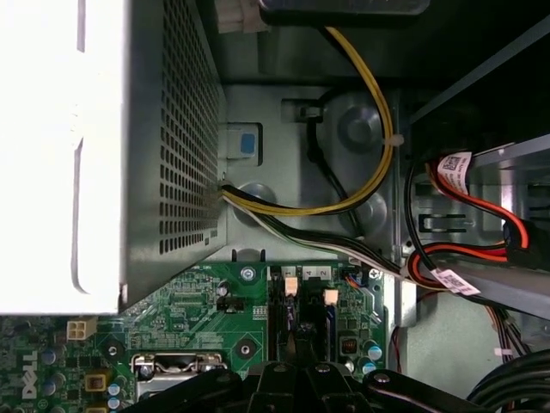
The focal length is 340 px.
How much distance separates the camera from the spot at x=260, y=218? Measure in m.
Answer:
0.187 metres.
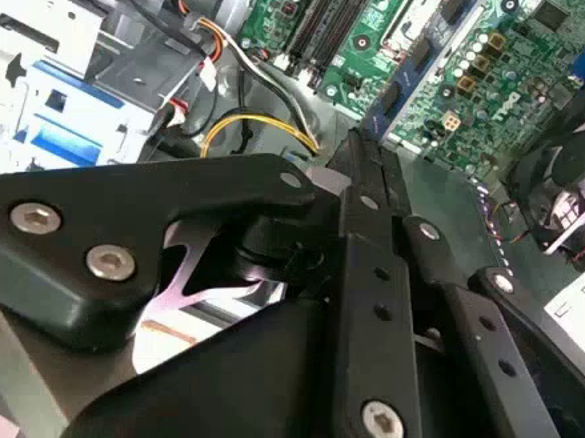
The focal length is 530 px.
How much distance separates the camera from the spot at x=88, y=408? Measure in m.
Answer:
0.062 metres.
